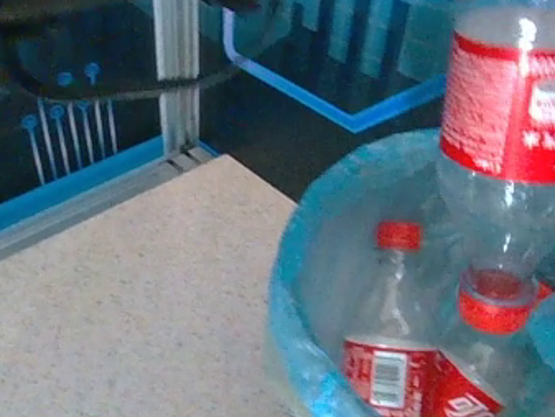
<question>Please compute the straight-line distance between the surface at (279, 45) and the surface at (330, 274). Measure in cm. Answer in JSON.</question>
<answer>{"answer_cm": 41.5}</answer>
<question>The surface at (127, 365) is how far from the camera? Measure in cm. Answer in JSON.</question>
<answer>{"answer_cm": 61.6}</answer>
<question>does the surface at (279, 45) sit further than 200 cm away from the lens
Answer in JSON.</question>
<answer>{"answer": false}</answer>
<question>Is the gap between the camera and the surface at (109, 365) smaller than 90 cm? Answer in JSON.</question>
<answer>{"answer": true}</answer>
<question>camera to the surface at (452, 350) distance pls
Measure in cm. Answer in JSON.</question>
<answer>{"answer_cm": 46.3}</answer>
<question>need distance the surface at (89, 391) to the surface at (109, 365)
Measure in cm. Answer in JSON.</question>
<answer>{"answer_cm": 3.3}</answer>
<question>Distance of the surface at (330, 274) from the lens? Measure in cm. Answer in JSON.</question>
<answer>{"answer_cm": 38.2}</answer>
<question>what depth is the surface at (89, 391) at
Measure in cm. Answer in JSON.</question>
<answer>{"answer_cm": 59.0}</answer>
